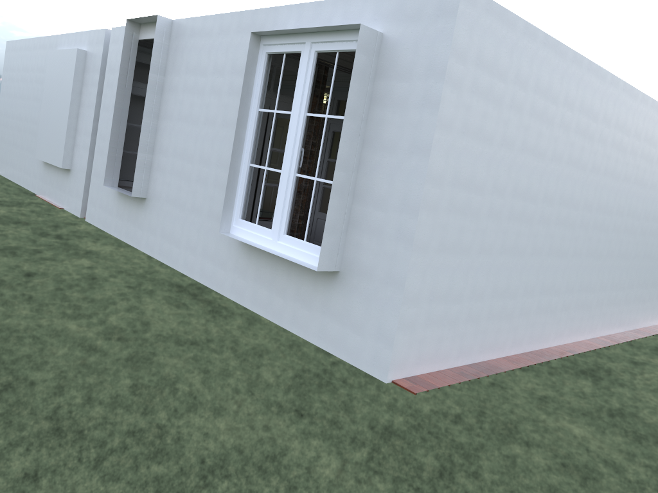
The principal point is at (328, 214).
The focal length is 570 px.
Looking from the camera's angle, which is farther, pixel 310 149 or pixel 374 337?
pixel 310 149

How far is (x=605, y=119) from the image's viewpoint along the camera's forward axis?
608 cm

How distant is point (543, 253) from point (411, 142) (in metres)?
2.26

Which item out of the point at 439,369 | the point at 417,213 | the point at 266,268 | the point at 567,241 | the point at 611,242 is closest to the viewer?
the point at 417,213

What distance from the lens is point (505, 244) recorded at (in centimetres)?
516

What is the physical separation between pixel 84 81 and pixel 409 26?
6850 mm

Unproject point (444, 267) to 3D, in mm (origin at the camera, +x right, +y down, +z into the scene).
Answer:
(934, 424, 4582)

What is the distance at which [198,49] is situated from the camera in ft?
22.1

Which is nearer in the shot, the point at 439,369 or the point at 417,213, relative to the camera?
the point at 417,213

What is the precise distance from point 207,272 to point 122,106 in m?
3.16

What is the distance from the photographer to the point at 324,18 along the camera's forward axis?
5.14m

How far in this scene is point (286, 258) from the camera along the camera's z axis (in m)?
4.94

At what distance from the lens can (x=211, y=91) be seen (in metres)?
6.47

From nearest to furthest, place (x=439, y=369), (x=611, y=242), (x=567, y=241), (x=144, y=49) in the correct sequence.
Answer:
(x=439, y=369) → (x=567, y=241) → (x=611, y=242) → (x=144, y=49)

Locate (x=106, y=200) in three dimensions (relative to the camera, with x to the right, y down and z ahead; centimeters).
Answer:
(-329, -21, 842)

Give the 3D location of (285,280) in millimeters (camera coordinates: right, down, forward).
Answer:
(-404, 616, 5297)

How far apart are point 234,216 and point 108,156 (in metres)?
3.22

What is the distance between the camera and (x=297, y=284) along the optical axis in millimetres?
5173

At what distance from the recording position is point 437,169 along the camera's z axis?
4.28m

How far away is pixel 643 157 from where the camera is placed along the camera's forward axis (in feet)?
23.0

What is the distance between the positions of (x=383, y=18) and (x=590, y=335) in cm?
473

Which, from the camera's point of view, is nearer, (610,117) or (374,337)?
(374,337)

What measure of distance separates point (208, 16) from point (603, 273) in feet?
18.3
